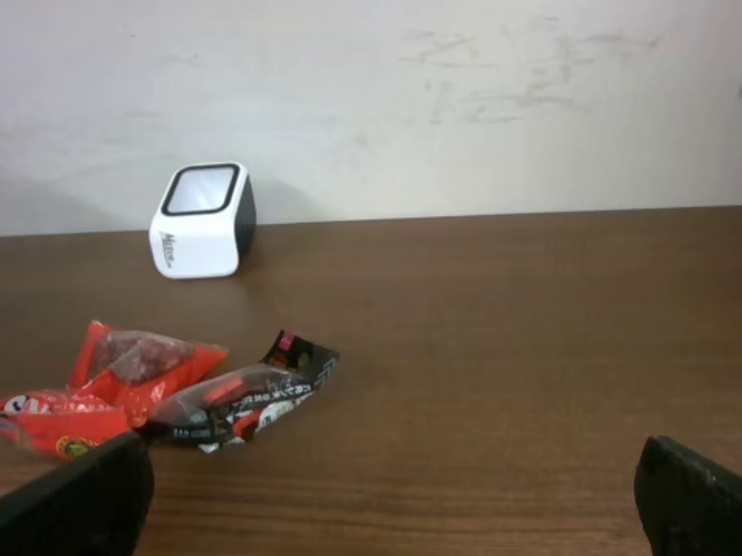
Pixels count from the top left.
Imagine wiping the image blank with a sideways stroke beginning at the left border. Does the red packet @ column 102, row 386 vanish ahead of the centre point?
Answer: yes
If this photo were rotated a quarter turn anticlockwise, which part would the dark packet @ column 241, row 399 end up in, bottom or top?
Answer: bottom
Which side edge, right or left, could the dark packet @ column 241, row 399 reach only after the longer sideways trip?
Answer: right
